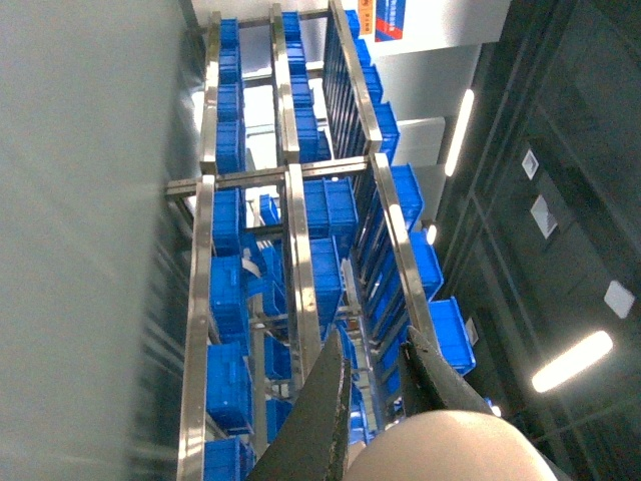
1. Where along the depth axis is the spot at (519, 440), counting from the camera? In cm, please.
Looks like 6.2 centimetres.
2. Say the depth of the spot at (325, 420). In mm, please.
It's about 67 millimetres away.
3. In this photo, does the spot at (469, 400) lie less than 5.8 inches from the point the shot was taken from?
yep
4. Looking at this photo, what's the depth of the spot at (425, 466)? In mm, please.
It's about 80 millimetres away.
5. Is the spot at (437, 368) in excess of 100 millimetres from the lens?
nope
